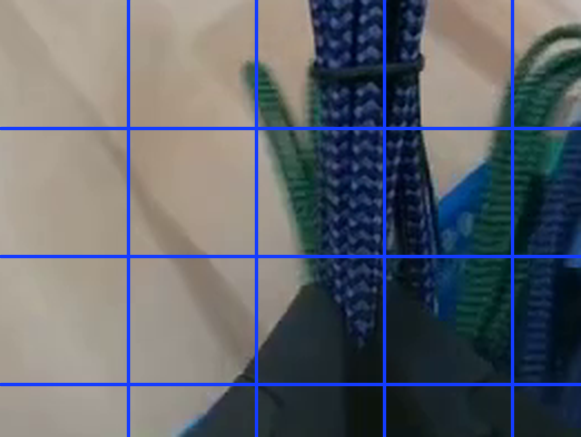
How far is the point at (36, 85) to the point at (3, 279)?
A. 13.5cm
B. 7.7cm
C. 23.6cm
B
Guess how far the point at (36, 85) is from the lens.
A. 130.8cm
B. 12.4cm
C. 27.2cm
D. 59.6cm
C
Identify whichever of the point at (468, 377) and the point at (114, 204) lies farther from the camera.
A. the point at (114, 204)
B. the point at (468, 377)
A
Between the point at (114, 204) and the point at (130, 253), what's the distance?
2.0cm.
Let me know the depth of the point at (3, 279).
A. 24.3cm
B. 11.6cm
A
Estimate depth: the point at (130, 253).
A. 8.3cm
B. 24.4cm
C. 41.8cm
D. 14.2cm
B
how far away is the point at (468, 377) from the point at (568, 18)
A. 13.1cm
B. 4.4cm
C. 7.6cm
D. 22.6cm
D
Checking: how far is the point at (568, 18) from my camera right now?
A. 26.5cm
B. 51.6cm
A
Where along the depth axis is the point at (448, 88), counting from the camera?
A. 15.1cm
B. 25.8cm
B
